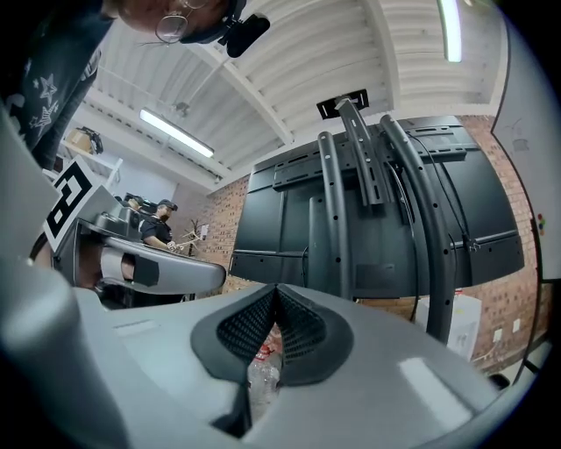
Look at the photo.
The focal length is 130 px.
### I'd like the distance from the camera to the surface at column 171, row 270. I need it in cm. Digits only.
7.9

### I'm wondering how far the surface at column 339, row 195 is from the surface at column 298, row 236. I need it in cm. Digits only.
20.0

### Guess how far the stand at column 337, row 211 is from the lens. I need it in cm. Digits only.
27.0

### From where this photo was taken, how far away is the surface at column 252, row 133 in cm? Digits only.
170.2

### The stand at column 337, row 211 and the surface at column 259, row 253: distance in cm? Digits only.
33.9

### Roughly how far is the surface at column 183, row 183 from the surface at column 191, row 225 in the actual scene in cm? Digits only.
100.7

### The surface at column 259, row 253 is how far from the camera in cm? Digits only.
50.0

